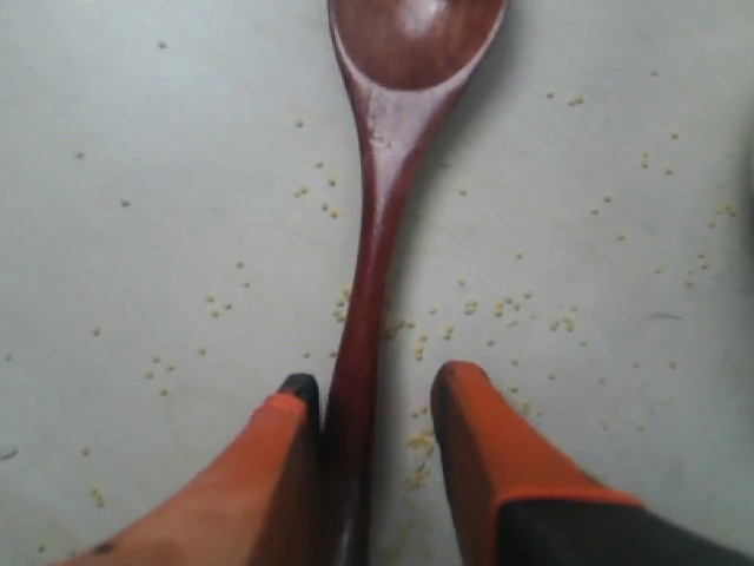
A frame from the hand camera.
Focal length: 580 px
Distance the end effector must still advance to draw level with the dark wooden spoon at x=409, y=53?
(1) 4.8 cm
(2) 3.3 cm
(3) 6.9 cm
(2)

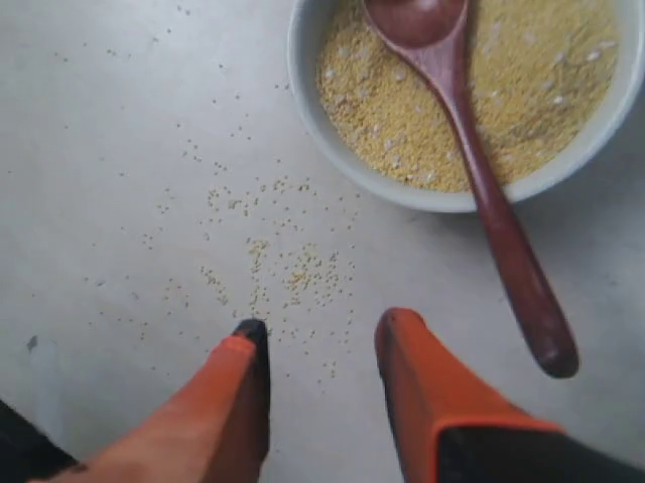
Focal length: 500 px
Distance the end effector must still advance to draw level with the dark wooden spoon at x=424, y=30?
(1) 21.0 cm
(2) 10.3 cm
(2)

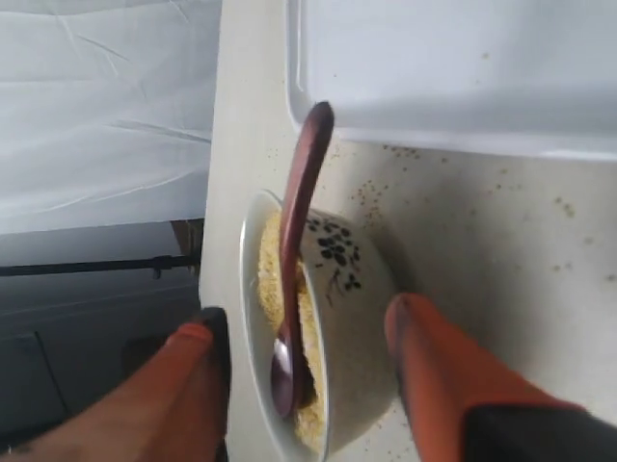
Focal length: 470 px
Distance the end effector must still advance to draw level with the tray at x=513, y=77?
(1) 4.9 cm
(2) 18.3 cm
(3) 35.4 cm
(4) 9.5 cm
(1)

